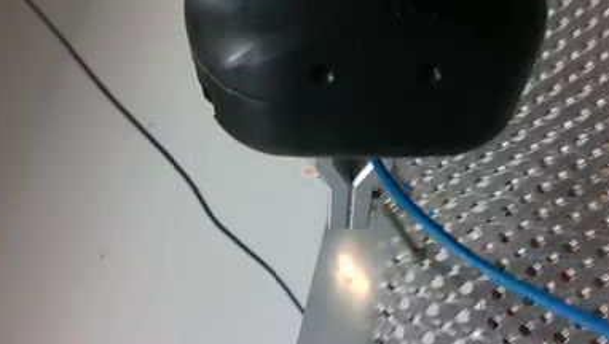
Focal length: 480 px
(1) Looking at this photo, would you say the point at (592,335) is nearer to the camera than the point at (463,234)? Yes or no?
Solution: yes
(2) Looking at this photo, what's the depth of the point at (550,230) (inches)? Round it.
Solution: 13 inches
(3) Estimate the real-world distance between the point at (523,168) and the point at (504,255). (Unit: inches) Round it.
Solution: 3 inches
(4) distance camera the point at (555,15)
(Unit: inches) Round it.
Solution: 15 inches
